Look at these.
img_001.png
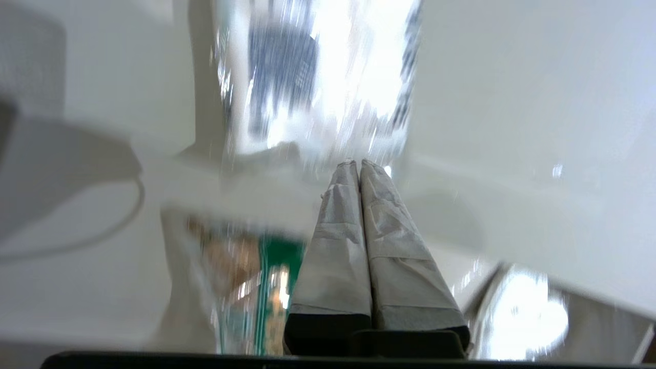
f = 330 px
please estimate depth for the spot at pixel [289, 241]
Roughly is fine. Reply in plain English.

Close to 41 cm.

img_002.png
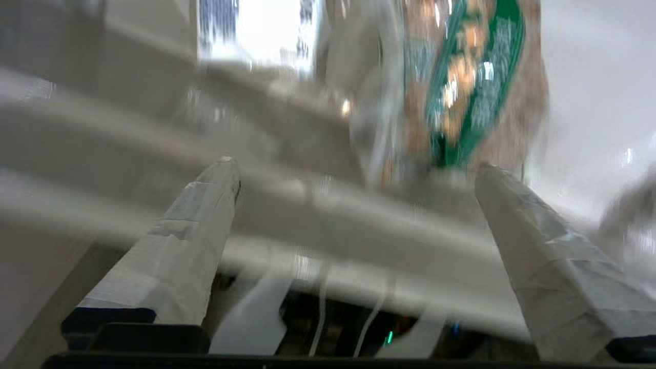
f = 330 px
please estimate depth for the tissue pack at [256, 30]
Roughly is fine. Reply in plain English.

The camera is 28 cm from the tissue pack at [256, 30].

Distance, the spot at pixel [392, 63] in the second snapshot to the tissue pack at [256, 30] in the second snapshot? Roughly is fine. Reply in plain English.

12 cm

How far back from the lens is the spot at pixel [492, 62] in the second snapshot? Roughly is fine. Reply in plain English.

28 cm.

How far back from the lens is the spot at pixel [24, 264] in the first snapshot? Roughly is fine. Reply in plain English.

I'd say 34 cm.

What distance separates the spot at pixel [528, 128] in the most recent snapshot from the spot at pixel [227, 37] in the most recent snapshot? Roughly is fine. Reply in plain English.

Approximately 32 cm.

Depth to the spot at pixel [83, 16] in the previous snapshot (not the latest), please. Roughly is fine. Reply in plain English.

It's roughly 31 cm from the lens.

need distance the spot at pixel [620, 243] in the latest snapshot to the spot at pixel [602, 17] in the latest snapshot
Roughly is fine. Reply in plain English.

It comes to 32 cm.

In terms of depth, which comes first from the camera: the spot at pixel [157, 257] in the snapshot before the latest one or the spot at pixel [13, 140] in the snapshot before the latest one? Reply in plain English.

The spot at pixel [13, 140] in the snapshot before the latest one is closest.

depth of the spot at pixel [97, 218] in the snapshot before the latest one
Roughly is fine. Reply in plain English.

Around 36 cm.

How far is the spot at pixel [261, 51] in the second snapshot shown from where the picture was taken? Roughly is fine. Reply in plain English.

The spot at pixel [261, 51] in the second snapshot shown sits about 28 cm away.

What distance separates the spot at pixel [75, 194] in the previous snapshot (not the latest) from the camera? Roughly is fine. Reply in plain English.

The depth is 35 cm.

